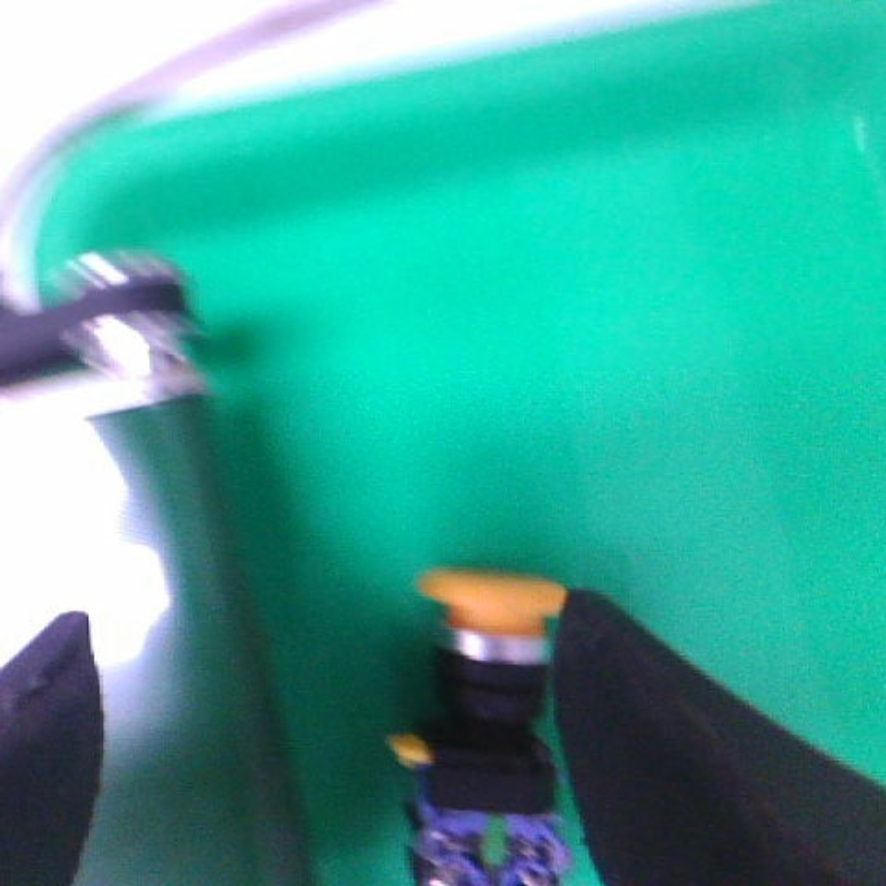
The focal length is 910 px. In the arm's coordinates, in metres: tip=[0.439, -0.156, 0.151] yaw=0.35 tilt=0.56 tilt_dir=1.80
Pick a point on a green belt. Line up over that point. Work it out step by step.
Green belt: at (621, 333)
Where the gripper would land: (305, 638)
Gap right in the image ~ 0.086 m
Gap up in the image ~ 0.078 m
Image right, in the arm's axes = (cos(yaw), sin(yaw)) = (cos(0.35), sin(0.35)) = (0.939, 0.343)
Image up, in the arm's axes = (-sin(yaw), cos(yaw)) = (-0.343, 0.939)
Move = gap right * image right + gap up * image up = 0.086 * (0.939, 0.343) + 0.078 * (-0.343, 0.939) = (0.054, 0.103) m
New position = tip + move = (0.439, -0.156) + (0.054, 0.103) = (0.493, -0.053) m
Length of the move = sqrt(0.054**2 + 0.103**2) = 0.116 m
Lined up before the move (within 0.02 m)? 0.116 >= 0.02, so no
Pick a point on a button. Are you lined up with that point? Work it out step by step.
Button: at (482, 709)
Where the gripper would land: (305, 638)
Gap right in the image ~ 0.040 m
Gap up in the image ~ -0.016 m
Image right, in the arm's axes = (cos(yaw), sin(yaw)) = (cos(0.35), sin(0.35)) = (0.939, 0.343)
Image up, in the arm's axes = (-sin(yaw), cos(yaw)) = (-0.343, 0.939)
Move = gap right * image right + gap up * image up = 0.040 * (0.939, 0.343) + (-0.016) * (-0.343, 0.939) = (0.043, -0.001) m
New position = tip + move = (0.439, -0.156) + (0.043, -0.001) = (0.482, -0.157) m
Length of the move = sqrt(0.043**2 + (-0.001)**2) = 0.043 m
Lined up (within 0.02 m)? 0.043 >= 0.02, so no
